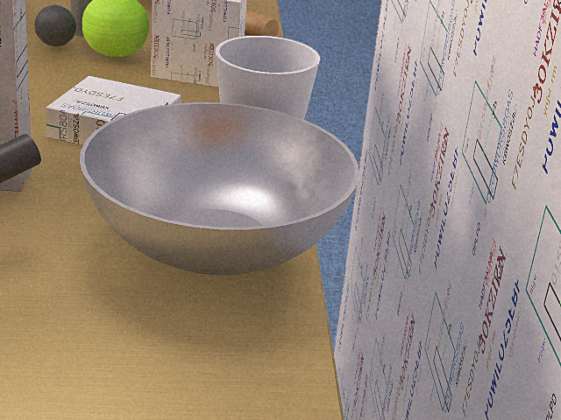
Prompt: Give me the depth of the ball located at (55, 25).
A: 203.5 centimetres B: 97.7 centimetres C: 46.9 centimetres D: 22.5 centimetres
Response: B: 97.7 centimetres

Prompt: Report the depth value at the bowl located at (218, 184).
A: 41.5 centimetres B: 75.6 centimetres C: 12.5 centimetres D: 22.8 centimetres
Response: B: 75.6 centimetres

Prompt: How far is the bowl located at (218, 184) to the ball located at (55, 25)?
A: 31.9 centimetres B: 17.0 centimetres C: 9.1 centimetres
Response: A: 31.9 centimetres

